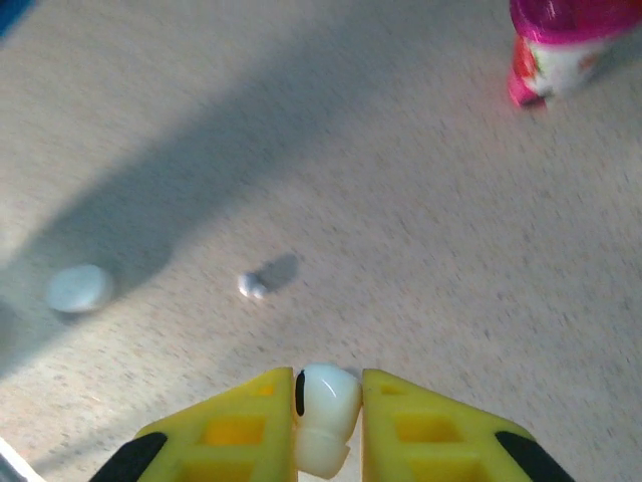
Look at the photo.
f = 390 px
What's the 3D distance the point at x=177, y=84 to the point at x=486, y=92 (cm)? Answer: 33.5
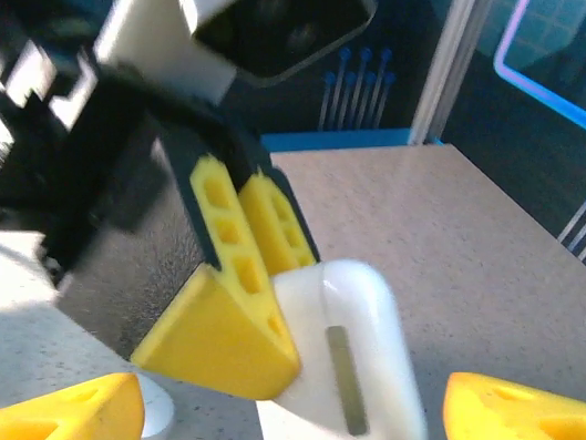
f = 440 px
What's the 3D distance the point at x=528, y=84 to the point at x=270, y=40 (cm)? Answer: 63.1
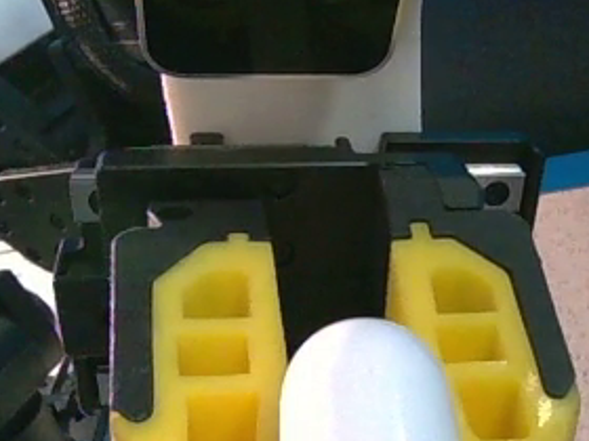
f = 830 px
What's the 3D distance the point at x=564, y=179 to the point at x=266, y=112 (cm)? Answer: 57.9
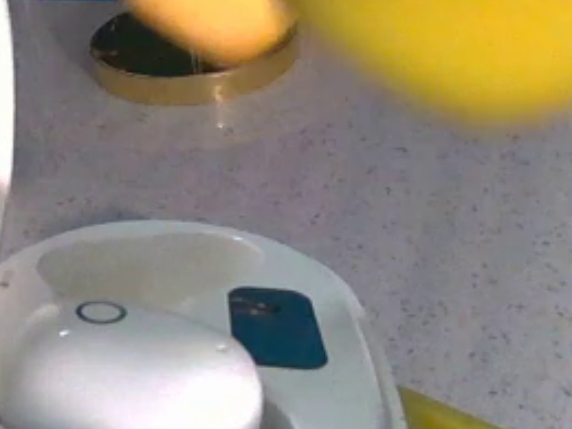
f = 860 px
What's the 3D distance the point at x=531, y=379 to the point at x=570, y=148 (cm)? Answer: 18.3
